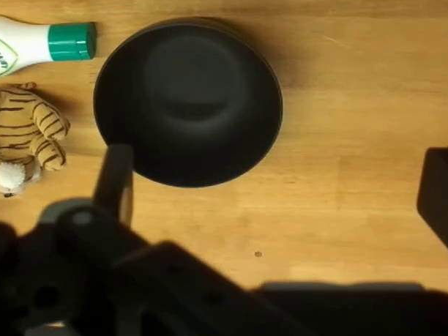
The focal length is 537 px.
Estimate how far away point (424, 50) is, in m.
0.504
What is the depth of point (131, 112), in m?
0.533
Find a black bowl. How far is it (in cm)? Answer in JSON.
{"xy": [187, 97], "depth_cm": 54.1}
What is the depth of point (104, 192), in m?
0.129
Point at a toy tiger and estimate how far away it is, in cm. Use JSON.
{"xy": [14, 123], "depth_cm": 52.2}
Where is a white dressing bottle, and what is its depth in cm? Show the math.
Position in the image: (17, 44)
Edges: (15, 20), (15, 71)
Size in pixels = 71 - 20 = 51 px
Actual size ≈ 4.7 cm
Depth = focal length * actual size / size in pixels = 537 * 4.7 / 51 = 49.5 cm
